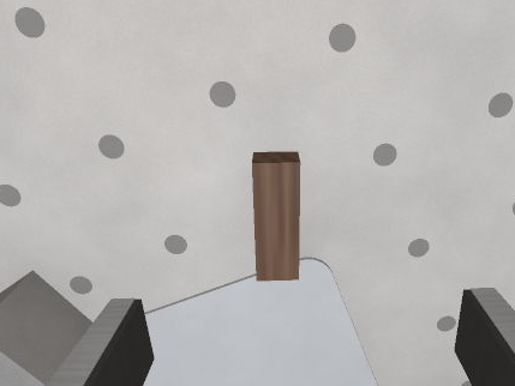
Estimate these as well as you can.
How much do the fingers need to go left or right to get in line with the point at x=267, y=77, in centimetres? Roughly 1.3 centimetres to the left.
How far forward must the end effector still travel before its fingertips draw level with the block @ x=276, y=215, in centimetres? Approx. 6.3 centimetres.
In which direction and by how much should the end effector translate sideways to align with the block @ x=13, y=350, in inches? Something like 4.4 inches to the left.
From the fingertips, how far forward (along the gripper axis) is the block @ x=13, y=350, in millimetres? That'd be 36 millimetres.
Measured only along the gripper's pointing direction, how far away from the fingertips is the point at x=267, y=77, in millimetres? I'd say 79 millimetres.
